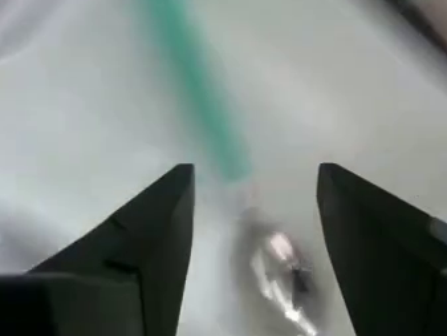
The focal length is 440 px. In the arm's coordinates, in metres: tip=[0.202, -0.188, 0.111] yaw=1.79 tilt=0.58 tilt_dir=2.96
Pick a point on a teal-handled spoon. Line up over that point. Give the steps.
Teal-handled spoon: at (203, 92)
Spot straight below the gripper: (191, 188)
Offset right in the image ~ 0.006 m
Offset up in the image ~ 0.049 m
Image right, in the arm's axes = (cos(yaw), sin(yaw)) = (cos(1.79), sin(1.79)) = (-0.217, 0.976)
Image up, in the arm's axes = (-sin(yaw), cos(yaw)) = (-0.976, -0.217)
Move = offset right * image right + offset up * image up = 0.006 * (-0.217, 0.976) + 0.049 * (-0.976, -0.217) = (-0.049, -0.005) m
Goal = tip + move = (0.202, -0.188) + (-0.049, -0.005) = (0.153, -0.193) m
Length of the move = sqrt((-0.049)**2 + (-0.005)**2) = 0.049 m
Lined up already (within 0.02 m)? 0.049 >= 0.02, so no
